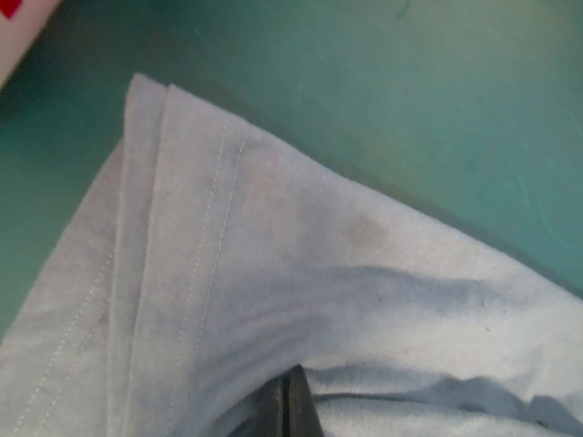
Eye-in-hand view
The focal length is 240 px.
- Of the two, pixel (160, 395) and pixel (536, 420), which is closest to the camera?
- pixel (160, 395)
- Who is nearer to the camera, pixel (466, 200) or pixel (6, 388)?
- pixel (6, 388)
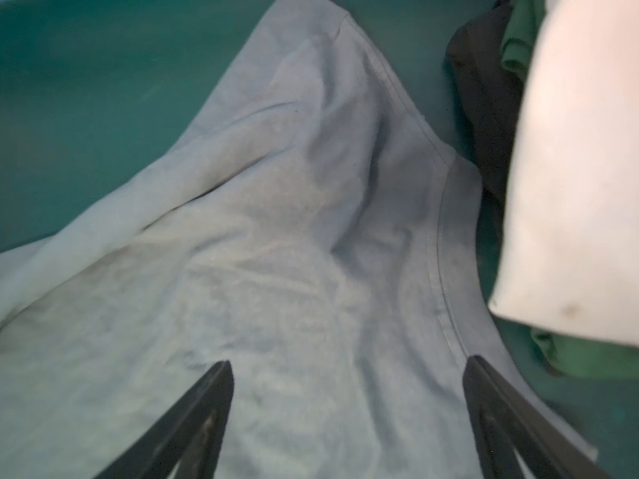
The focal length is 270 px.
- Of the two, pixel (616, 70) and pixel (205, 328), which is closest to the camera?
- pixel (616, 70)
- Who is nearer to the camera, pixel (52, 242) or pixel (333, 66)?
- pixel (333, 66)
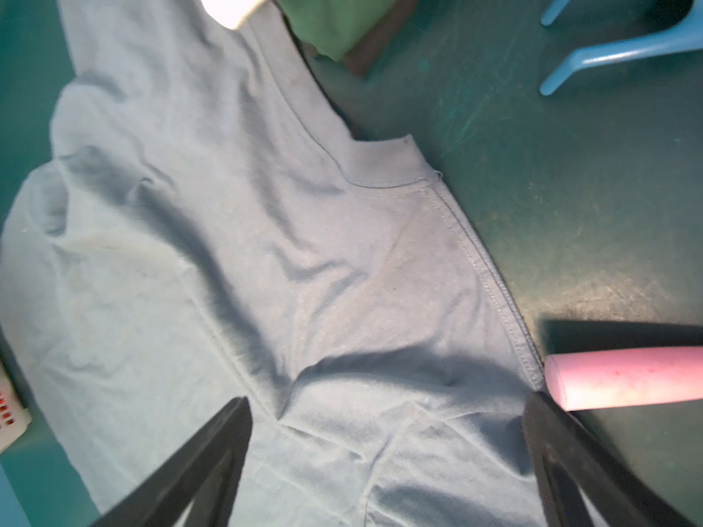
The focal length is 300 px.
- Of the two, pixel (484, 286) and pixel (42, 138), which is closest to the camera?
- pixel (484, 286)
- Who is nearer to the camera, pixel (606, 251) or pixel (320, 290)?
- pixel (606, 251)
